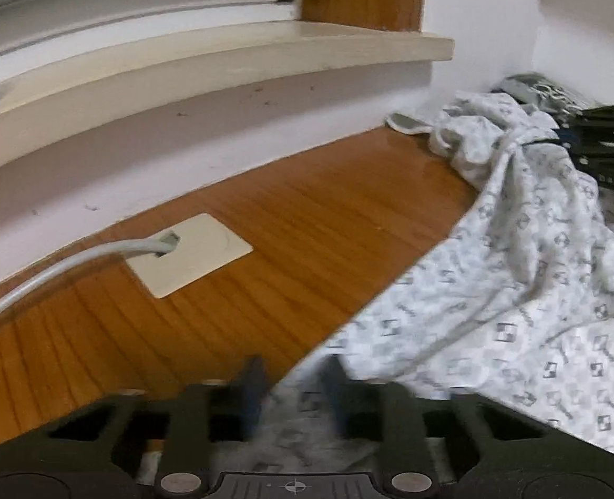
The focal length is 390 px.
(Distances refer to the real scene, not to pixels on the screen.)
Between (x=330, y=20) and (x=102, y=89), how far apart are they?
11.50 inches

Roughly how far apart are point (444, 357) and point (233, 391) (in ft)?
0.36

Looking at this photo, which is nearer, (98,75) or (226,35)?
(98,75)

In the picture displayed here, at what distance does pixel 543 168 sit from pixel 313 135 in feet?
0.68

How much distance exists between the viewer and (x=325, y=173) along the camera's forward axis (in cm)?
32.9

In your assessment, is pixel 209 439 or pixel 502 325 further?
pixel 502 325

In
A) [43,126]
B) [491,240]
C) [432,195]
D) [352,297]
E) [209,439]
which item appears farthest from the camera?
[432,195]

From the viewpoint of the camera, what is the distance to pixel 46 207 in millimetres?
210

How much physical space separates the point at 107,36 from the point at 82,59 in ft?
0.19

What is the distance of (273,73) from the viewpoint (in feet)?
0.80

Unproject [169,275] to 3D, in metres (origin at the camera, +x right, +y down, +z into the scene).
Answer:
(-0.079, 0.014, 0.217)

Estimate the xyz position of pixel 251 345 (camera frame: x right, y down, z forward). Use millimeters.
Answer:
(-26, 46, 183)

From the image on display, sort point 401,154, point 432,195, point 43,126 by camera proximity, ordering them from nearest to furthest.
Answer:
point 43,126, point 432,195, point 401,154

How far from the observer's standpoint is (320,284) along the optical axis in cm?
22.0

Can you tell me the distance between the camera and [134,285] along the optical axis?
0.21m

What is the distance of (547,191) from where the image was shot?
249 millimetres

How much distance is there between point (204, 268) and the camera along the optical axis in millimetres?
224

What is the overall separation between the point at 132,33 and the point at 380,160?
0.25 meters

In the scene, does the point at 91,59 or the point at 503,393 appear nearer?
the point at 503,393

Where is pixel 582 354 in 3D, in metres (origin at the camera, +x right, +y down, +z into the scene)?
(0.150, 0.054, 0.168)

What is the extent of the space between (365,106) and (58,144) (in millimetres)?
304

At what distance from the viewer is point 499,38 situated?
573mm

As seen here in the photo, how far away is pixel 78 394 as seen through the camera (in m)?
0.15
